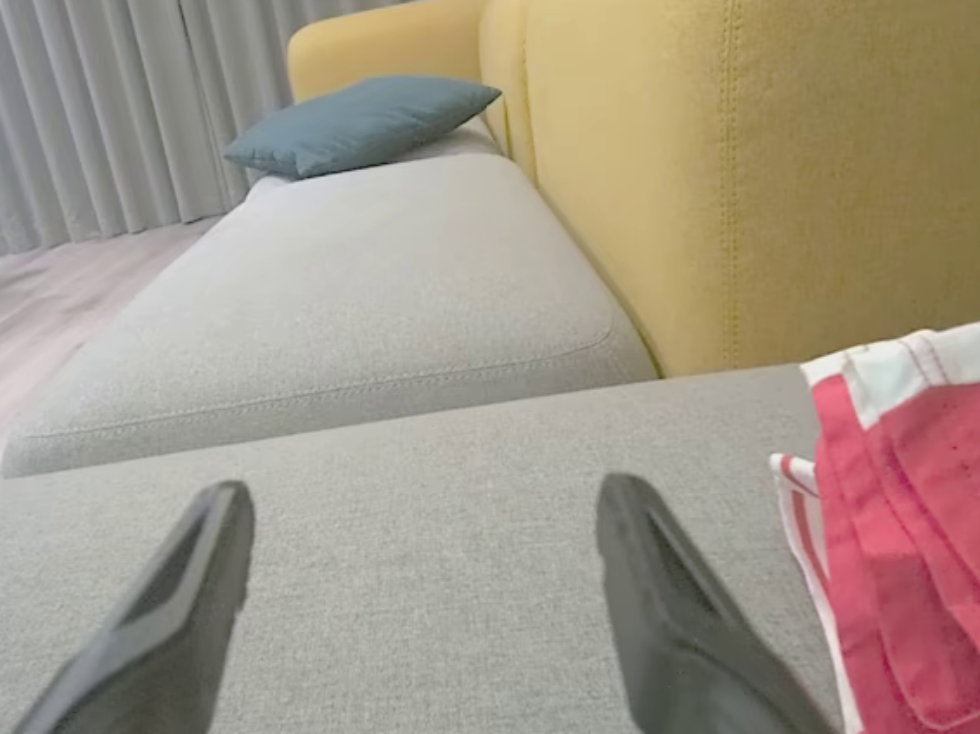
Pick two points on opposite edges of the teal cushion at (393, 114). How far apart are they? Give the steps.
Actual size ≈ 52.7 cm
Opposite edges: (248, 166), (480, 84)
Size in pixels = sqrt((480 - 248)^2 + (166 - 84)^2) = 246 px
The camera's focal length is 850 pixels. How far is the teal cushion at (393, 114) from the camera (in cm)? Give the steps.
Depth = focal length * actual size / size in pixels = 850 * 52.7 / 246 = 182.1 cm
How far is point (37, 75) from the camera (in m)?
3.61
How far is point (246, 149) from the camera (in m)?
1.88
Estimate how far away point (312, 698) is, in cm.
27.5
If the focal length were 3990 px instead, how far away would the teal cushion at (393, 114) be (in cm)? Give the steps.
Depth = focal length * actual size / size in pixels = 3990 * 52.7 / 246 = 854.8 cm
